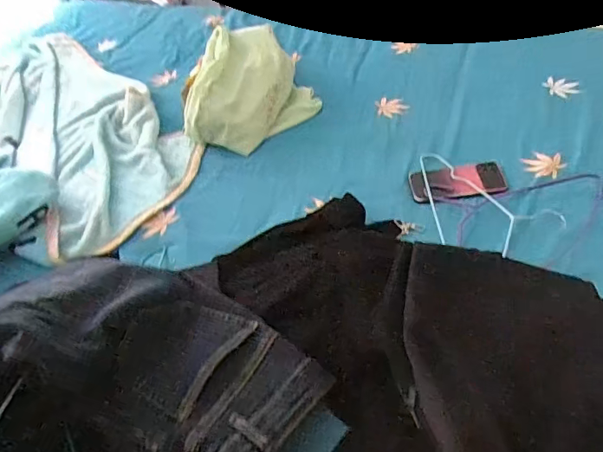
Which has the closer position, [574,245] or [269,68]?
[574,245]

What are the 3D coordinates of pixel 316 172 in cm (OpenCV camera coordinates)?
(2.9, -10.1, 92.8)

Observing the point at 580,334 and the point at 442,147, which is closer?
the point at 580,334

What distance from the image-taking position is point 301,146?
972mm

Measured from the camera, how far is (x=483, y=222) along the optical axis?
763 millimetres

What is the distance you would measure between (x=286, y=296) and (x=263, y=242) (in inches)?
5.08

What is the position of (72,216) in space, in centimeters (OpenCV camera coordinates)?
(-41.3, -1.8, 90.4)

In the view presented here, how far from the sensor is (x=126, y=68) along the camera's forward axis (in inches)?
51.12

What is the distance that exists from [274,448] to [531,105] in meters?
0.821

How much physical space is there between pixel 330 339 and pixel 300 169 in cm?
40.7

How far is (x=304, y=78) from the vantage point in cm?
115.3

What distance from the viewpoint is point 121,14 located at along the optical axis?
144.3cm

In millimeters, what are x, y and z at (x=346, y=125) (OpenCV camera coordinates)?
(92, -206, 1001)

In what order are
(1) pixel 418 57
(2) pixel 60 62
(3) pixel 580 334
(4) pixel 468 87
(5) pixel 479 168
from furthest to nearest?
(2) pixel 60 62, (1) pixel 418 57, (4) pixel 468 87, (5) pixel 479 168, (3) pixel 580 334

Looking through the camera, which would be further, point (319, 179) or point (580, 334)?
point (319, 179)

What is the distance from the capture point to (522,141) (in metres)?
0.897

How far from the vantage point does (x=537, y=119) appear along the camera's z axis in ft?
3.071

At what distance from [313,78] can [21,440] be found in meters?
0.900

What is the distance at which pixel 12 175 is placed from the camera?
0.916 meters

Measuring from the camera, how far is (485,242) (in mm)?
729

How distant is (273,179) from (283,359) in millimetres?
414

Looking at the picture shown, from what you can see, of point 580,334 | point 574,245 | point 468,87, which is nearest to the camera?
point 580,334

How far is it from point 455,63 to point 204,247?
0.737 m
